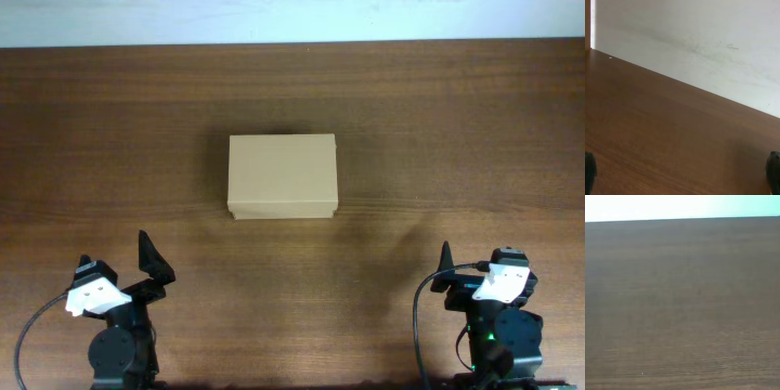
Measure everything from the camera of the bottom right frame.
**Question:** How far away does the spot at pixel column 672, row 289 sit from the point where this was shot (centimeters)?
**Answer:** Approximately 41.2 cm.

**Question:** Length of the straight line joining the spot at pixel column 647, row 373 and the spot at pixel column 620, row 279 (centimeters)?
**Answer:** Approximately 17.8 cm.

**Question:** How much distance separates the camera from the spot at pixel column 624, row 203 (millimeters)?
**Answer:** Approximately 589 mm.

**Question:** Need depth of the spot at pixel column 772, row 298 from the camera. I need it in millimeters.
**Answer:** Approximately 390 mm.

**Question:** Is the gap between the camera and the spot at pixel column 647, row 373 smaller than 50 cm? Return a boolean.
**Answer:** True

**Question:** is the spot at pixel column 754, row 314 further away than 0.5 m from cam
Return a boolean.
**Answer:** False

